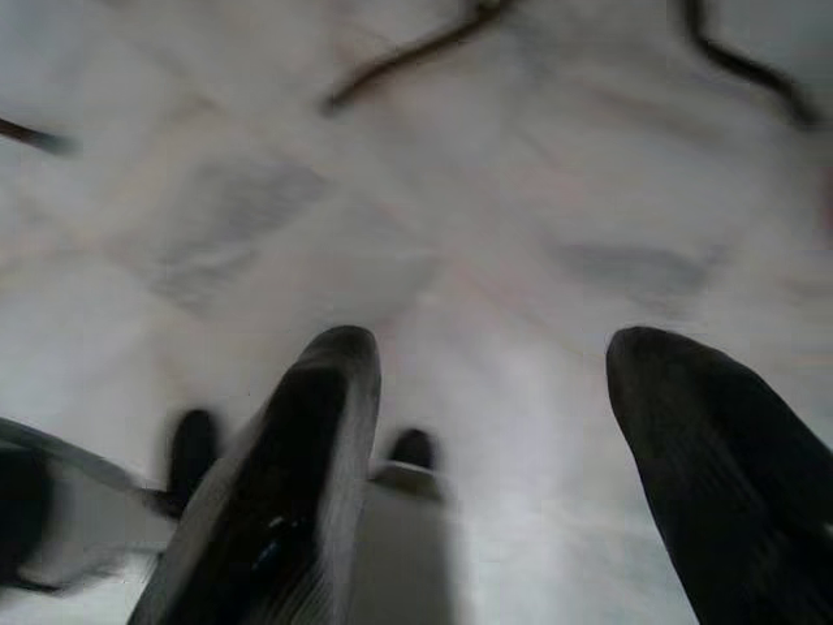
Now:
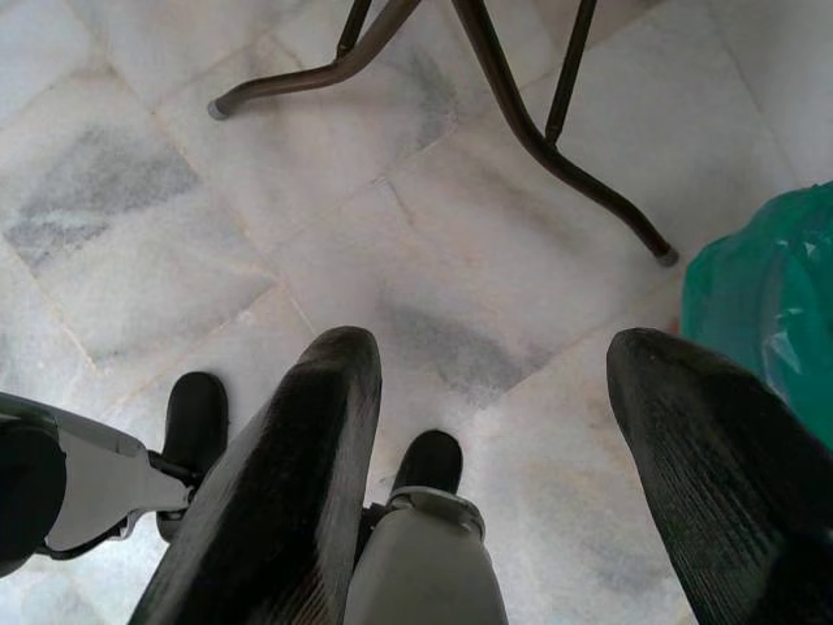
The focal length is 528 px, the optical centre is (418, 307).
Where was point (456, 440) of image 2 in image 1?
hidden
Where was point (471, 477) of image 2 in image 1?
hidden
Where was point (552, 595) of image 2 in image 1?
hidden
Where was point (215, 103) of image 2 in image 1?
[327, 102]
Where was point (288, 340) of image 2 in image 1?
[473, 308]
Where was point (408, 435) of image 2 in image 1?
hidden
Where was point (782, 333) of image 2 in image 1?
out of view
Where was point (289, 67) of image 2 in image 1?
[379, 49]
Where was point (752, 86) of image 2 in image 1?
out of view
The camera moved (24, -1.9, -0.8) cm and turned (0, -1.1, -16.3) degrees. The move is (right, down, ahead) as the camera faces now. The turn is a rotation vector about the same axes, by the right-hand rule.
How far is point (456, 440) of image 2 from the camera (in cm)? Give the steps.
Match in image 1: hidden, so can't triangulate
Depth by eye: about 64.1 cm
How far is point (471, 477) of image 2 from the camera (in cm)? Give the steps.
Match in image 1: hidden, so can't triangulate
Depth by eye: about 63.2 cm
